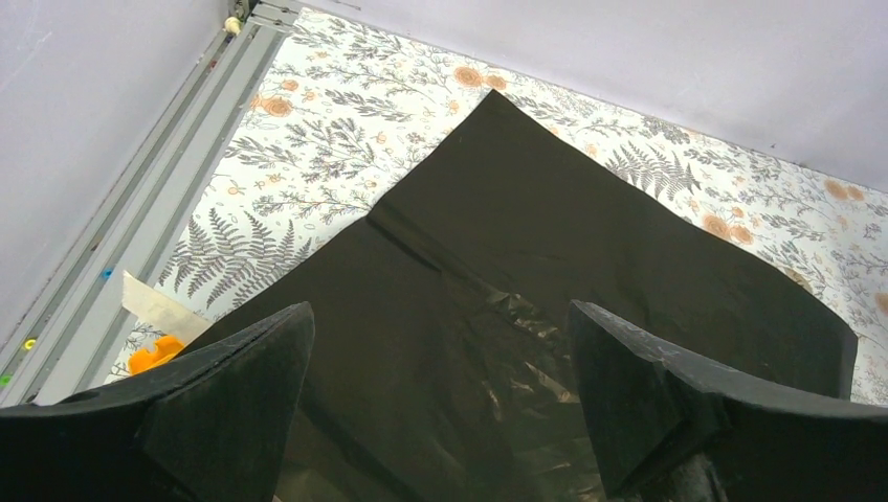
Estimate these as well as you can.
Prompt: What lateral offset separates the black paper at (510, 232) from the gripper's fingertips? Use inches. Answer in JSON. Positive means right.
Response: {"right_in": 2.8}

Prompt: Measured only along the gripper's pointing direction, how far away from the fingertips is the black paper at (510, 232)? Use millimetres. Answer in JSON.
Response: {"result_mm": 255}

